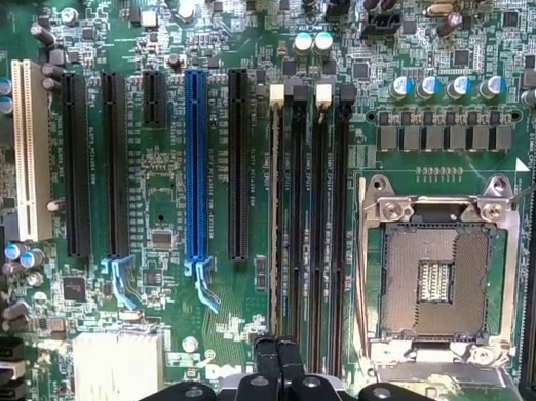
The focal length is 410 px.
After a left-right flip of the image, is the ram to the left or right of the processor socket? Right
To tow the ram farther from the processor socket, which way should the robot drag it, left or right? Left
